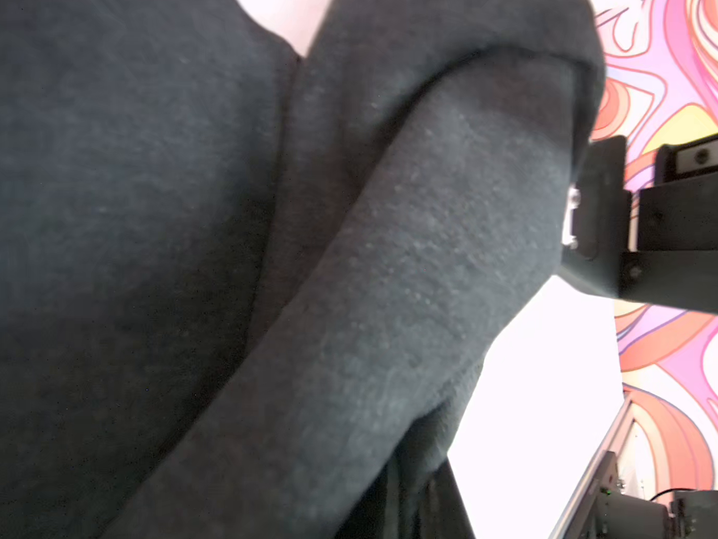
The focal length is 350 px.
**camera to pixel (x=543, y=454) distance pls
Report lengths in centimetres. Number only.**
28.9

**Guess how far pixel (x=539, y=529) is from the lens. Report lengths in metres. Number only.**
0.269

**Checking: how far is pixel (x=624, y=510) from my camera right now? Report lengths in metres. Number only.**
0.313

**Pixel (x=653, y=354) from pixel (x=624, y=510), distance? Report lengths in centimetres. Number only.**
32.6

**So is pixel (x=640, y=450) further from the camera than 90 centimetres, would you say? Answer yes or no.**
no

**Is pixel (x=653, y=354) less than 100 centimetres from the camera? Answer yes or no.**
yes

